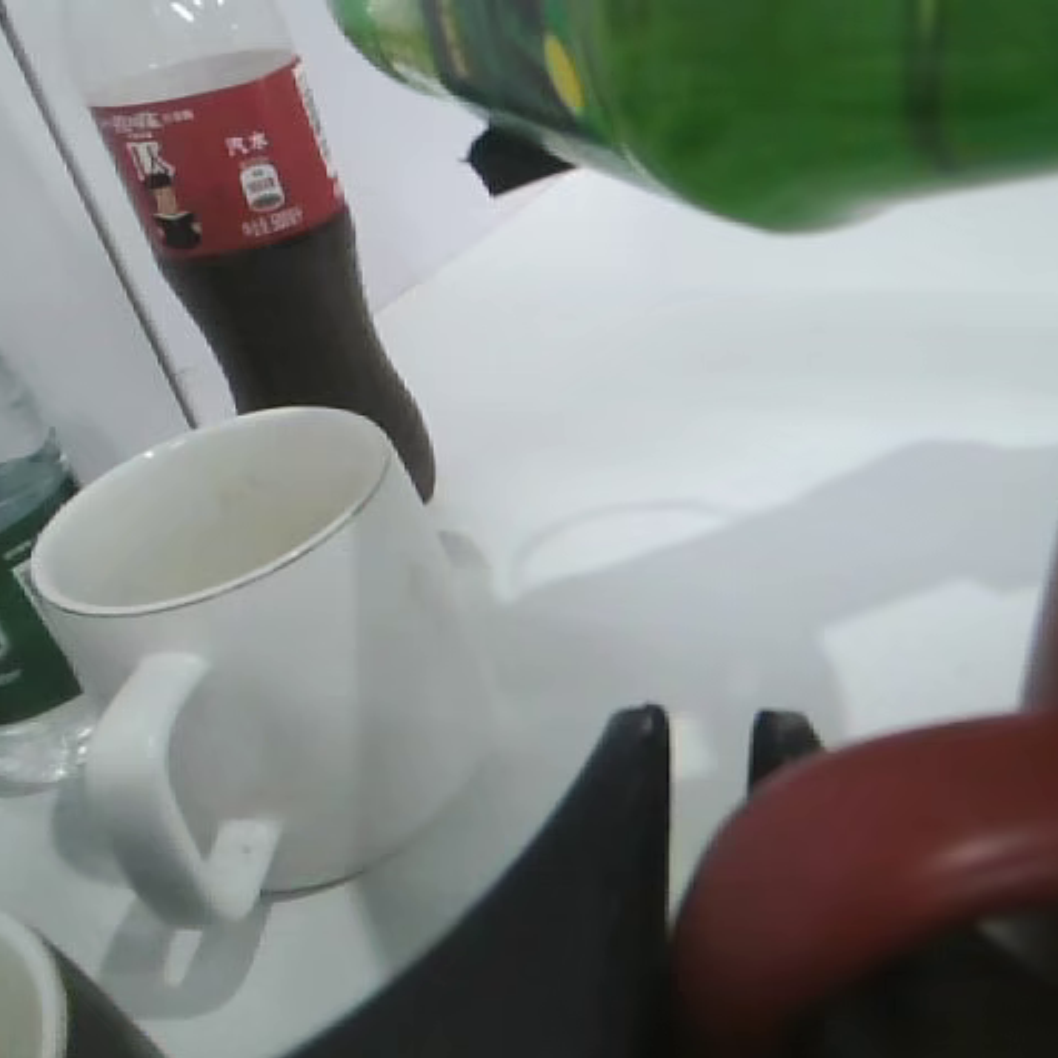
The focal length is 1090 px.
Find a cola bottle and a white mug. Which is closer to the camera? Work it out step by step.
Cola bottle: pixel (196, 87), depth ≈ 29.2 cm
White mug: pixel (245, 587), depth ≈ 21.4 cm
Depths: 21.4 < 29.2
Answer: white mug
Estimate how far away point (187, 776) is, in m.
0.22
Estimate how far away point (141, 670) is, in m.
0.21
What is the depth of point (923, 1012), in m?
0.07
